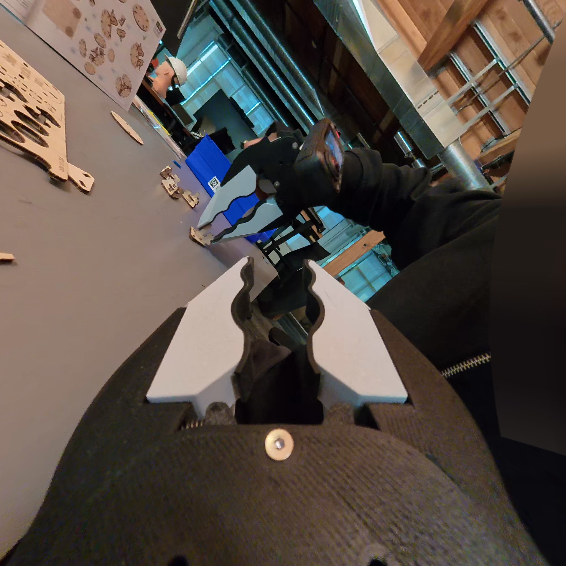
the point at (x=504, y=25) vs the point at (x=158, y=11) closest: the point at (x=158, y=11)
the point at (x=297, y=93) vs the point at (x=70, y=80) closest: the point at (x=70, y=80)
the point at (x=342, y=258) vs the point at (x=54, y=466) closest: the point at (x=54, y=466)
the point at (x=158, y=11) ↔ the point at (x=471, y=82) distance: 314 cm
depth to the point at (x=471, y=82): 231 cm
